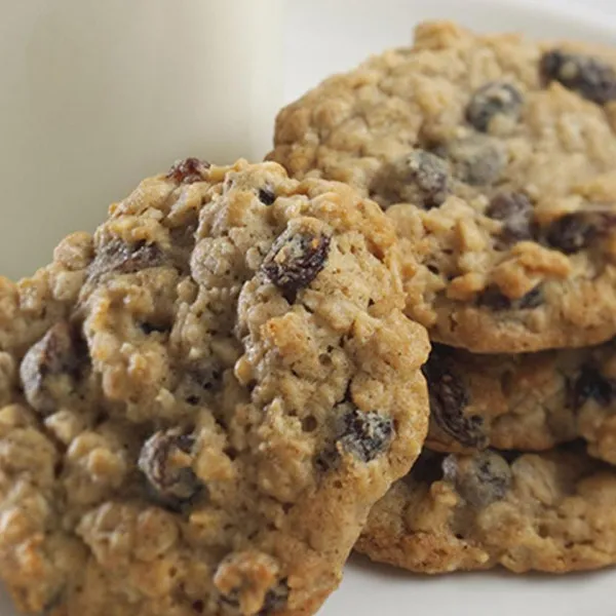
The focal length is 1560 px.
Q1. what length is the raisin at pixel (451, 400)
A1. 0.015m

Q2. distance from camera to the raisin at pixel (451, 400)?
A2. 0.225m

